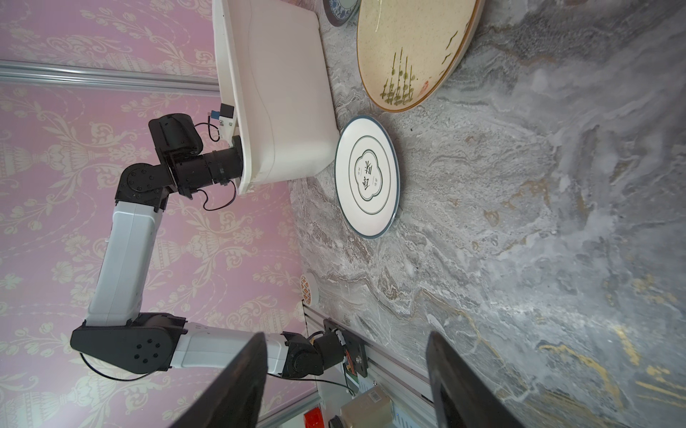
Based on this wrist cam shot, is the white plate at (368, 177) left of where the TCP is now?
no
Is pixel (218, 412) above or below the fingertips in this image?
below
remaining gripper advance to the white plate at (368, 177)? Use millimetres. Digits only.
311
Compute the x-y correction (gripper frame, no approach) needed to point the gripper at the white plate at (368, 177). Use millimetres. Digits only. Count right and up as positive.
(38, -43)
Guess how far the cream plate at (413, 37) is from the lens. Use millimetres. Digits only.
276
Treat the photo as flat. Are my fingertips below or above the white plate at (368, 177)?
below
